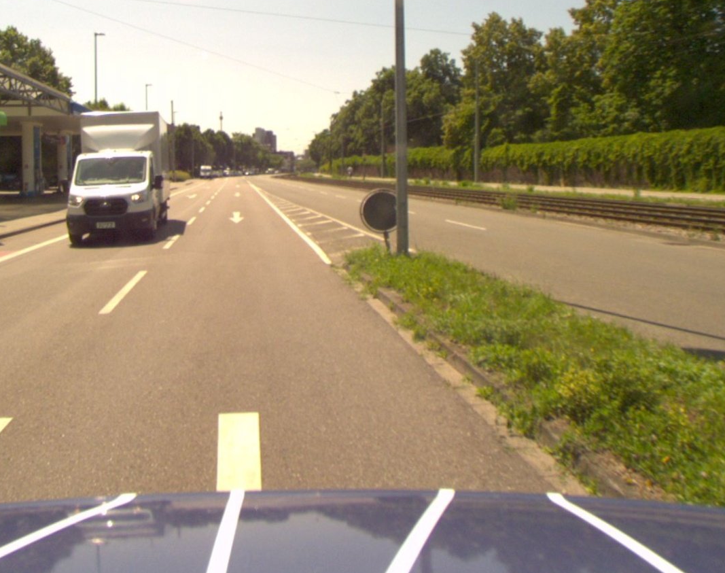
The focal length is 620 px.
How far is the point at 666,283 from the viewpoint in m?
9.76

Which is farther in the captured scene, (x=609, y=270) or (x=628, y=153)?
(x=628, y=153)

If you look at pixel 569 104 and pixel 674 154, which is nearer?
pixel 674 154

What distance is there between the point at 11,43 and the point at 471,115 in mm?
45479

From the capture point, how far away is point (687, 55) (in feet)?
117

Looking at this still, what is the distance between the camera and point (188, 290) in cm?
857

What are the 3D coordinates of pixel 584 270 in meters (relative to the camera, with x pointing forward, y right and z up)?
(10.63, 3.30, 0.34)

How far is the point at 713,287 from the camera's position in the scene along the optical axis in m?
9.55

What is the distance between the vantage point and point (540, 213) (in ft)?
75.2

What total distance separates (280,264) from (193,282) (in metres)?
1.92

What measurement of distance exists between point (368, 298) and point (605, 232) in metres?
10.6

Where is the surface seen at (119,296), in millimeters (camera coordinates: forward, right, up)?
(8252, -3404, -154)

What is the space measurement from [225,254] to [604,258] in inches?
272

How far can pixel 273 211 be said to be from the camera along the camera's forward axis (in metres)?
23.4

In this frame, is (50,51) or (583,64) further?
(50,51)

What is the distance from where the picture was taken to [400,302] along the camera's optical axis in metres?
7.18

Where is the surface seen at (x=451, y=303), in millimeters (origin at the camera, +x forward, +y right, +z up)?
(6868, 845, -132)

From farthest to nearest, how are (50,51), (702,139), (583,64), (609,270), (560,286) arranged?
(50,51)
(583,64)
(702,139)
(609,270)
(560,286)

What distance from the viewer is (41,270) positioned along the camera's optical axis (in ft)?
33.8

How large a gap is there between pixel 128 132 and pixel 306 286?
9168 mm

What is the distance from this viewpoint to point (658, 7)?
3769 centimetres

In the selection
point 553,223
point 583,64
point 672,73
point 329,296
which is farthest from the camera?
point 583,64

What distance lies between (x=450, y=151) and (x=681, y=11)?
85.8ft
